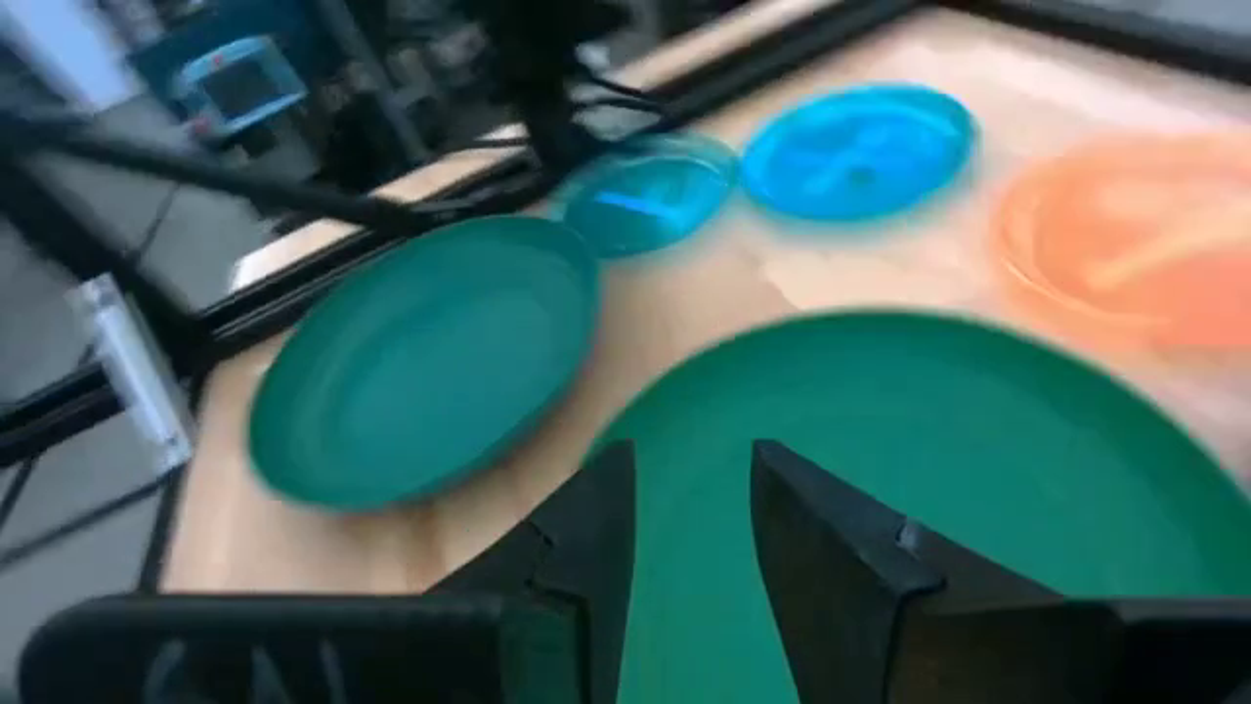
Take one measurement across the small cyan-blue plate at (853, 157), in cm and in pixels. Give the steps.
True span ≈ 14.9 cm
Edge pixels: (746, 183), (973, 126)
Apparent span = √((973 - 746)² + (183 - 126)²) = 234 px
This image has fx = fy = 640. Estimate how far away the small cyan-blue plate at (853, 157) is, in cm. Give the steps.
Depth = focal length · true span / apparent span = 640 · 14.9 / 234 = 40.8 cm
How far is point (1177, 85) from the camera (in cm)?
39.3
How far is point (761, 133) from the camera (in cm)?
48.6
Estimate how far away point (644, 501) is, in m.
0.301
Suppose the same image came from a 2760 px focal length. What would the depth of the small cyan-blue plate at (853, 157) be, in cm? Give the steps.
Depth = focal length · true span / apparent span = 2760 · 14.9 / 234 = 175.7 cm
